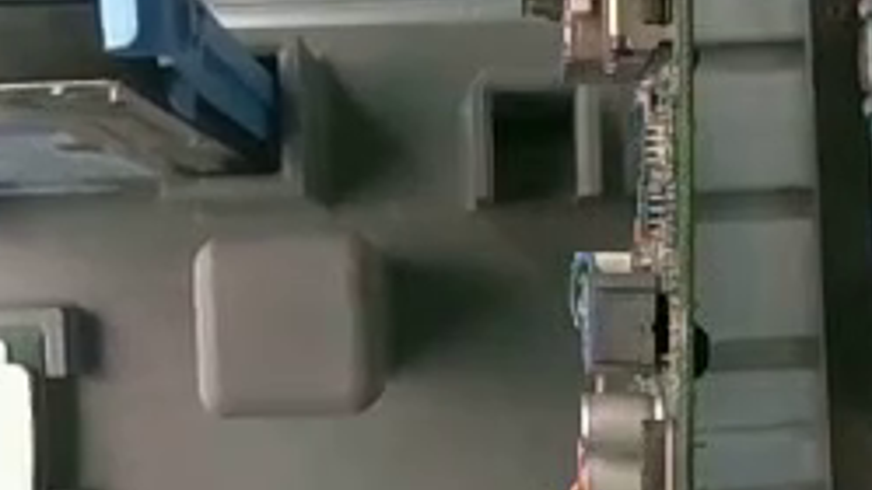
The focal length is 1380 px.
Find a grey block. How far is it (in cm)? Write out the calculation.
Pixel: (288, 306)
Edges: (197, 323), (386, 323)
Size in the image = 386 - 197 = 189 px
Actual size ≈ 3.0 cm
Distance = focal length * actual size / size in the image = 1380 * 3.0 / 189 = 21.9 cm
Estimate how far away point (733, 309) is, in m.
0.371
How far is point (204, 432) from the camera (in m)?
0.361
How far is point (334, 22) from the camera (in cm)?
36.7
